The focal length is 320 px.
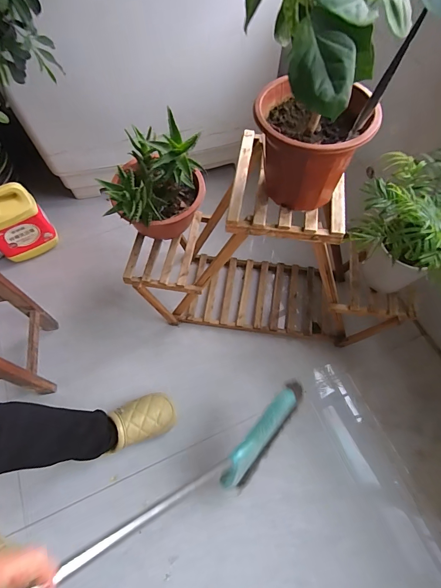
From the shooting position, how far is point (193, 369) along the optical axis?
102.0 cm

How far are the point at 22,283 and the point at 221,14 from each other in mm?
1018

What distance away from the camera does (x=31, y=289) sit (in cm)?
110.0

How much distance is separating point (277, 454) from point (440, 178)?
762mm

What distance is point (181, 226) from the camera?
85.4 centimetres

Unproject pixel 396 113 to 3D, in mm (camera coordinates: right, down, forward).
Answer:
(501, -513, 926)

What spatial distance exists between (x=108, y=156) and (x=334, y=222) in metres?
0.859

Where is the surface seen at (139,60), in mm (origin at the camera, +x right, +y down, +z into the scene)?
(-236, -680, 937)

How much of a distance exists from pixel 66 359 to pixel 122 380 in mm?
192

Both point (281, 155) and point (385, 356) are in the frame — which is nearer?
point (281, 155)

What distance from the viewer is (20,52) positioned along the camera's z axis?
71.3 cm

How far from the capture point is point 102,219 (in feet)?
4.058

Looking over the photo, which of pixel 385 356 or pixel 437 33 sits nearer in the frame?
pixel 437 33

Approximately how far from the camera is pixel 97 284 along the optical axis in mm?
1130

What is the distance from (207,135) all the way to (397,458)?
1154mm

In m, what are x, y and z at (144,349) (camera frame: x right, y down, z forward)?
(-0.249, 0.181, 1.049)

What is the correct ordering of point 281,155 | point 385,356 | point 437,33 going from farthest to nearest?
point 385,356 → point 437,33 → point 281,155

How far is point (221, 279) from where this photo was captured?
1119mm

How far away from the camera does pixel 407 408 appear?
0.972 meters

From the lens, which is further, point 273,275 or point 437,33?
point 273,275

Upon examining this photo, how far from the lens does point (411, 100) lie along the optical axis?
89.3cm

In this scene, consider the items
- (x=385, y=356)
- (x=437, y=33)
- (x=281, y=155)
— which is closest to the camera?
(x=281, y=155)

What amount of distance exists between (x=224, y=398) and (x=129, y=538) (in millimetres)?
413
